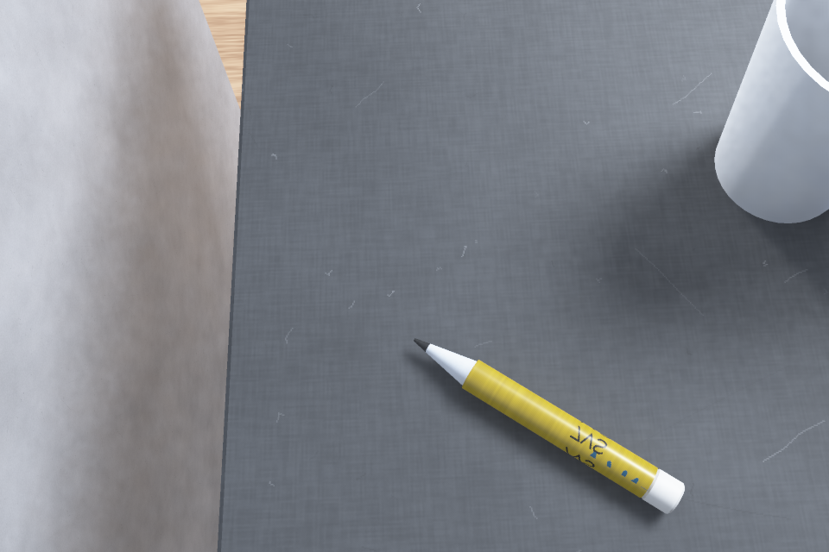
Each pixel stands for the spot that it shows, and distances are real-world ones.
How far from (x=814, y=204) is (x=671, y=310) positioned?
7.3 centimetres

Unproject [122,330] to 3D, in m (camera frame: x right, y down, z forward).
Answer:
(-0.221, 0.041, 0.607)

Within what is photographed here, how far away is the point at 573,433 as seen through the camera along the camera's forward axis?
31.3 cm

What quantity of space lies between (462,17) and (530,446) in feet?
0.71

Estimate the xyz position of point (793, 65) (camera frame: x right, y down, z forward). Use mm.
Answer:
(129, -72, 274)

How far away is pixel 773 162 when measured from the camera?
319 millimetres

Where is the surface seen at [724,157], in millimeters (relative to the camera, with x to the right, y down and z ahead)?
(137, -53, 356)

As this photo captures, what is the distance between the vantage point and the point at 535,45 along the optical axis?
0.40 meters

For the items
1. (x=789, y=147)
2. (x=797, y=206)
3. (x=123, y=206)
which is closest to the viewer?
(x=789, y=147)

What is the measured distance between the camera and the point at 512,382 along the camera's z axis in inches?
12.69

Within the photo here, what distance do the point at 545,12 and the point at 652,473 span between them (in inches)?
9.12

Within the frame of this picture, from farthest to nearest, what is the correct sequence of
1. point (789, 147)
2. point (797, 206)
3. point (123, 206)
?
1. point (123, 206)
2. point (797, 206)
3. point (789, 147)

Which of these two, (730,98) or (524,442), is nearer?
(524,442)

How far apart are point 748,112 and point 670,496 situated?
0.501ft

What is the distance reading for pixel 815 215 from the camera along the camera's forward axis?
13.93 inches

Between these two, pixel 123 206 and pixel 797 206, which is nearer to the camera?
pixel 797 206

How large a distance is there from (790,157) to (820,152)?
14 mm

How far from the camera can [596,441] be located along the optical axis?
311mm

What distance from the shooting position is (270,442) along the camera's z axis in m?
0.33

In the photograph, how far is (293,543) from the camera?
31.1 centimetres

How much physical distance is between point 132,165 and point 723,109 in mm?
455

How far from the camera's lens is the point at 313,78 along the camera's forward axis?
392 mm
